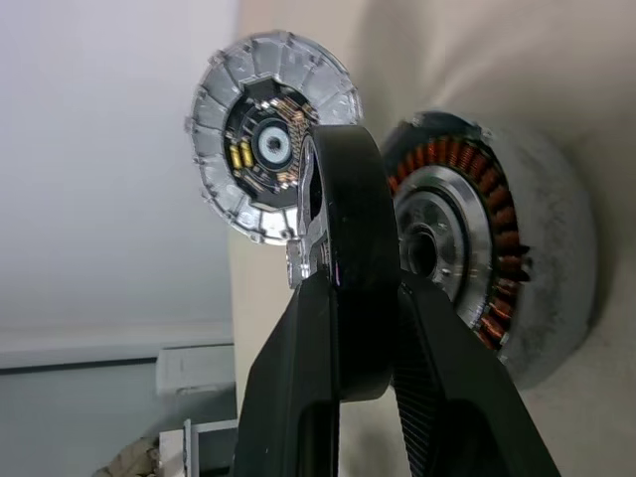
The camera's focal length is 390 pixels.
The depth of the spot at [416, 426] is 7 cm.
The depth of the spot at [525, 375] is 10 cm.
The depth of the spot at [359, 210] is 8 cm.
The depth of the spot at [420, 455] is 7 cm.
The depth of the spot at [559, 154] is 10 cm.
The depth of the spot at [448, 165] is 12 cm.
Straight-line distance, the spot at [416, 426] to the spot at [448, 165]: 8 cm.
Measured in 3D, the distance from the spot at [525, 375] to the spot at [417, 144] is 8 cm.
